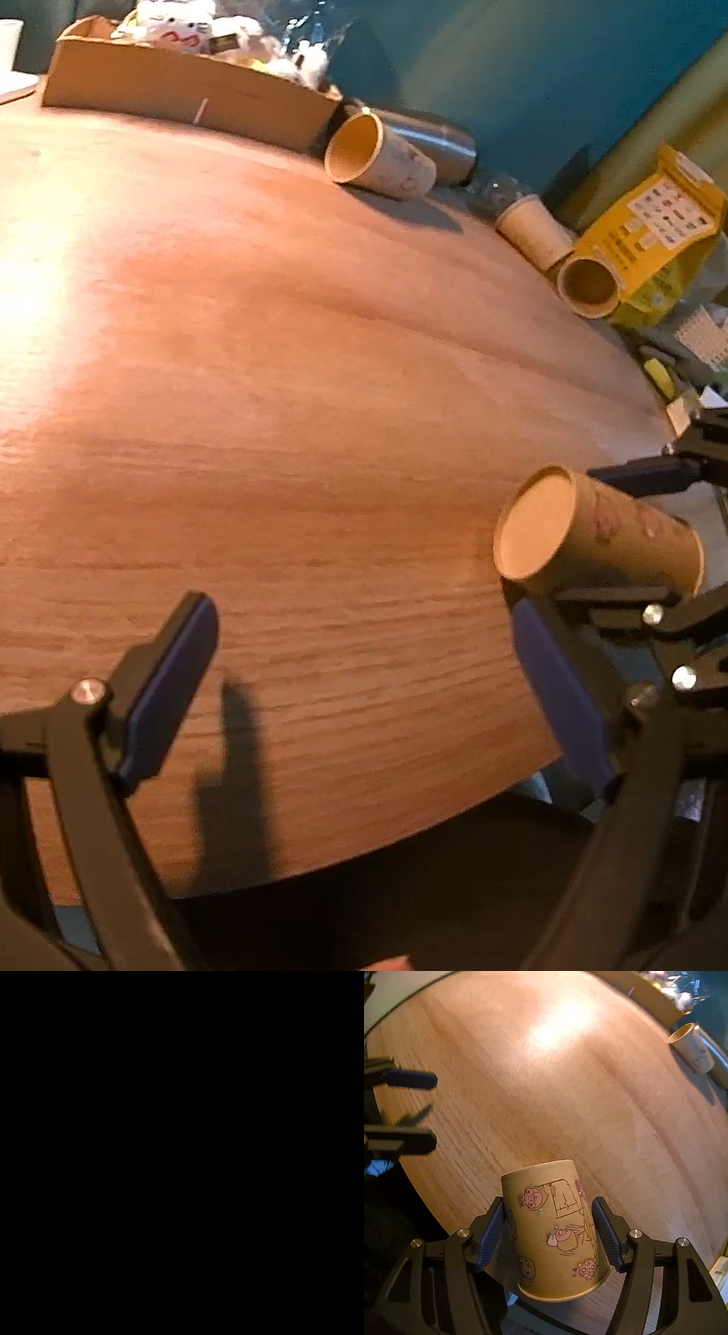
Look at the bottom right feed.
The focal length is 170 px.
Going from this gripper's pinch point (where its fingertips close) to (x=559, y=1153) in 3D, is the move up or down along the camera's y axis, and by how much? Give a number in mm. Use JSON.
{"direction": "up", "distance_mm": 37}

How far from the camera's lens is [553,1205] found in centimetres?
8.7

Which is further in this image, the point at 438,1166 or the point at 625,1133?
the point at 625,1133

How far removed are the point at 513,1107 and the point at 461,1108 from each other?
0.052 meters

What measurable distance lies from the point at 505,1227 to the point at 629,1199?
128 millimetres

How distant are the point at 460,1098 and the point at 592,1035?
0.598 ft

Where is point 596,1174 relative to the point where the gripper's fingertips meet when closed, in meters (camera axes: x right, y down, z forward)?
(0.045, -0.017, 0.032)

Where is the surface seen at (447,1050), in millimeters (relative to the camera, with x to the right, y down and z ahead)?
(-119, -121, 154)

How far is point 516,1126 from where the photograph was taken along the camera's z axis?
15.6 cm

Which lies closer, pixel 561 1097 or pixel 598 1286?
pixel 598 1286

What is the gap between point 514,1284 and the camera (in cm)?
13.6

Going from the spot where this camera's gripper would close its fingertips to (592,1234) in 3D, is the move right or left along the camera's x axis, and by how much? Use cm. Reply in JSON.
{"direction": "right", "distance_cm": 2.3}

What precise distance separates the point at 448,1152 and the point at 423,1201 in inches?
2.55

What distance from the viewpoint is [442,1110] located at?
147 millimetres

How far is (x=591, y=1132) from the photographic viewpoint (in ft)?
0.544

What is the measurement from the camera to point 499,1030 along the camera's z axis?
0.547ft

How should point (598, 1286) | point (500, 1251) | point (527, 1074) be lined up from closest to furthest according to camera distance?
point (598, 1286) → point (500, 1251) → point (527, 1074)

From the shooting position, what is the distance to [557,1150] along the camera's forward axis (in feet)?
0.520

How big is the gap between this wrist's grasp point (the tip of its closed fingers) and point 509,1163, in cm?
5.1

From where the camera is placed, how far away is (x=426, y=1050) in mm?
150

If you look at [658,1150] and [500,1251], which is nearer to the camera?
[500,1251]

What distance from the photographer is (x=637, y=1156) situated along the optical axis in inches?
6.71

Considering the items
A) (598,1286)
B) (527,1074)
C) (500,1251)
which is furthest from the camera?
(527,1074)

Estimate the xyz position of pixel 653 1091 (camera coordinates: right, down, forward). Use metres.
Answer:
(0.144, -0.083, 0.188)

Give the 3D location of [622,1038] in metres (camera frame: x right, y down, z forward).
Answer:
(0.112, -0.169, 0.194)

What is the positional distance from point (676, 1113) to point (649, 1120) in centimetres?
6.5

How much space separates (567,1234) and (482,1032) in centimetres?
22.7
